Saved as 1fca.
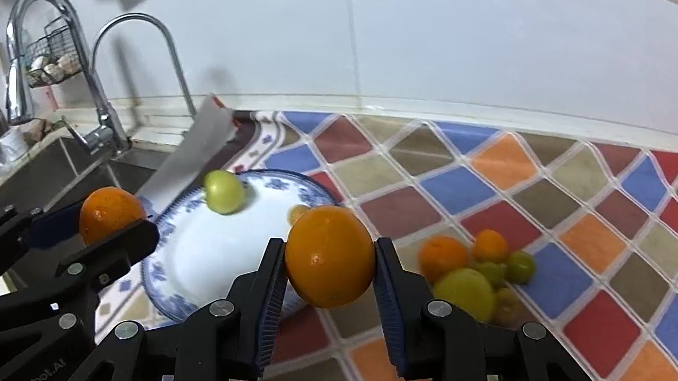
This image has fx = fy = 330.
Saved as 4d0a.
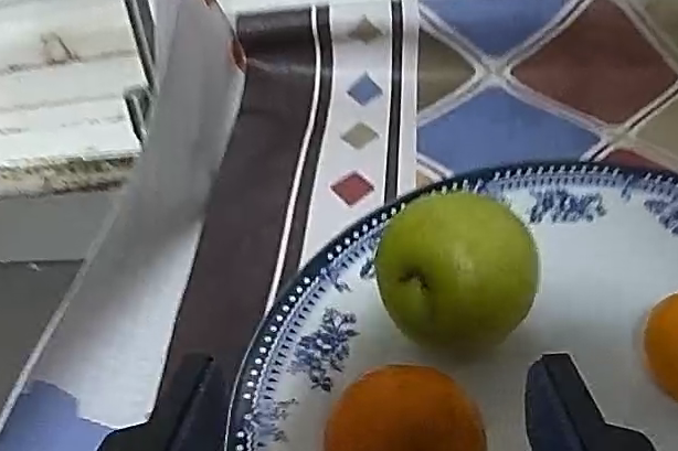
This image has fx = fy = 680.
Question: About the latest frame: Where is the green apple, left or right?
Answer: right

